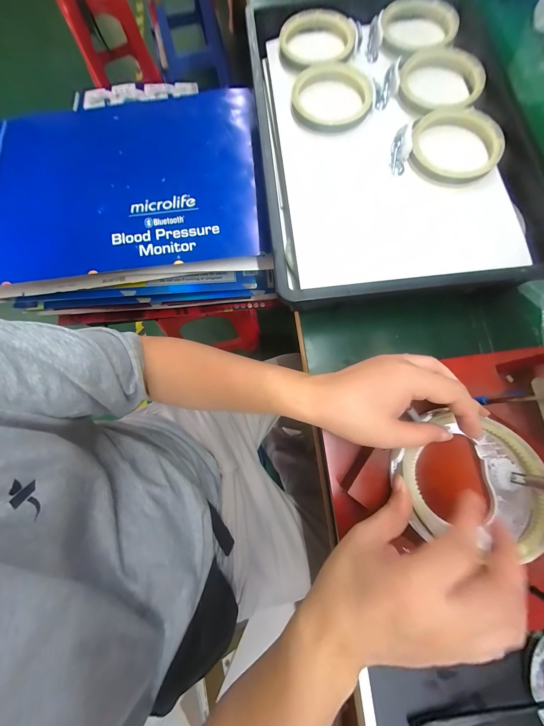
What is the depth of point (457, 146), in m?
0.342
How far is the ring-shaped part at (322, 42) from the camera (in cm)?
40.9
